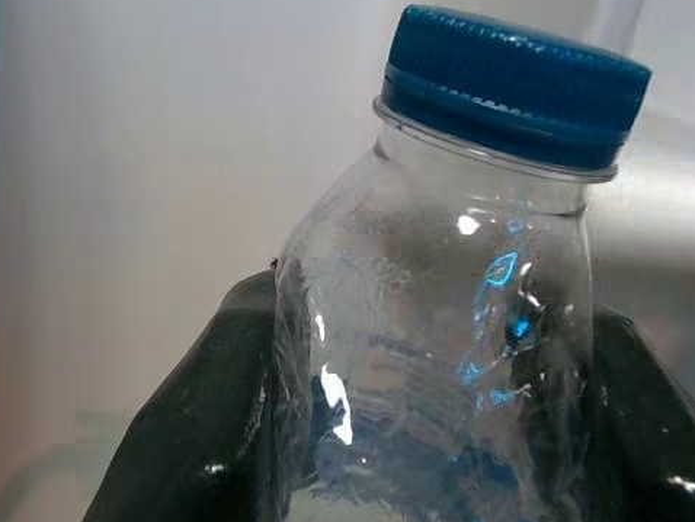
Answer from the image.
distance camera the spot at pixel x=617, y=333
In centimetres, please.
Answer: 7.3 centimetres
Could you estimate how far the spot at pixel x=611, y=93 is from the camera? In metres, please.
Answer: 0.062 metres
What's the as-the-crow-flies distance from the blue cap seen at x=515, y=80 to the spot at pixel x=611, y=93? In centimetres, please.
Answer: 1.0 centimetres
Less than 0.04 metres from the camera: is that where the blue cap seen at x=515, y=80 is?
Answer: Nope
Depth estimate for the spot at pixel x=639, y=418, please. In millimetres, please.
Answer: 64 millimetres
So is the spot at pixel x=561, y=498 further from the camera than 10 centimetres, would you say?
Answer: Nope
